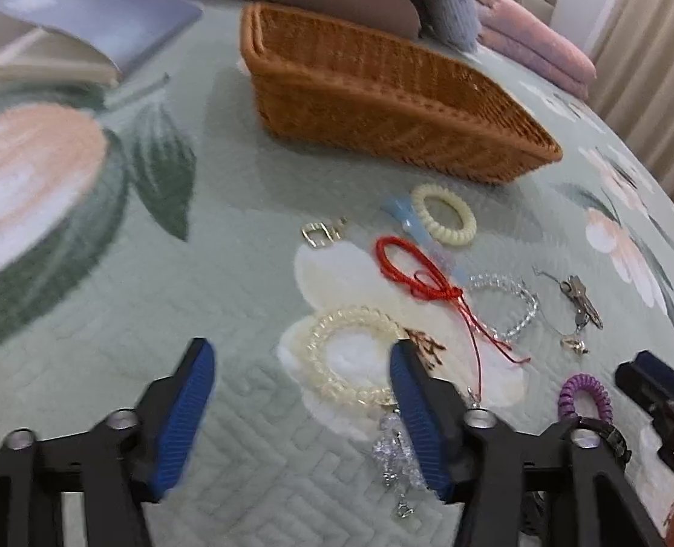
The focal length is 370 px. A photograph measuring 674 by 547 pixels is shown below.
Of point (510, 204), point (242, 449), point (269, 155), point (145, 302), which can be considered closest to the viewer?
point (242, 449)

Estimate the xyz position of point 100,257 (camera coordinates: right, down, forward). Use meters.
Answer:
(-0.114, -0.006, 0.155)

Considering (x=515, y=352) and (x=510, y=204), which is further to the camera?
(x=510, y=204)

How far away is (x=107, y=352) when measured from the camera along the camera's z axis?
13.1 centimetres

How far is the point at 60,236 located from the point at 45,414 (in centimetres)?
9.3

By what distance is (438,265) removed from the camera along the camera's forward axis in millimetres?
230

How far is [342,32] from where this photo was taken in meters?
0.324

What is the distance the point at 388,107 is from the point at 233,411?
19.0cm

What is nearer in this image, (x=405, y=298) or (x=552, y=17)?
(x=405, y=298)

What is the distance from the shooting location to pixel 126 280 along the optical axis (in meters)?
0.154

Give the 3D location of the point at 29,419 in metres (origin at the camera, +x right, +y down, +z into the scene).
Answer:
(-0.117, 0.060, 0.100)

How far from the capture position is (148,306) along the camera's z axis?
0.150m

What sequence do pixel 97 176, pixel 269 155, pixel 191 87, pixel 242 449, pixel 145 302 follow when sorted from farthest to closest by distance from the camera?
1. pixel 191 87
2. pixel 269 155
3. pixel 97 176
4. pixel 145 302
5. pixel 242 449

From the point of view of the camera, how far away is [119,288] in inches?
5.92

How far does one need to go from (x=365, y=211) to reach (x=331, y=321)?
0.091 meters

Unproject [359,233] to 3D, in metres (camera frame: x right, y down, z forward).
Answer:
(0.013, -0.024, 0.224)

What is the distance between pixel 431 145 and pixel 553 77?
1405 mm

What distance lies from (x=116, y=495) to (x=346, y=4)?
732 mm

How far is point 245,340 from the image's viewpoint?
158 mm

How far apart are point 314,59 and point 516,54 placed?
48.24 inches

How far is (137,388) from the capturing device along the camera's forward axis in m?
0.128

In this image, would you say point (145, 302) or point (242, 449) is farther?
point (145, 302)

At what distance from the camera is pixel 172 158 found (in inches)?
8.31
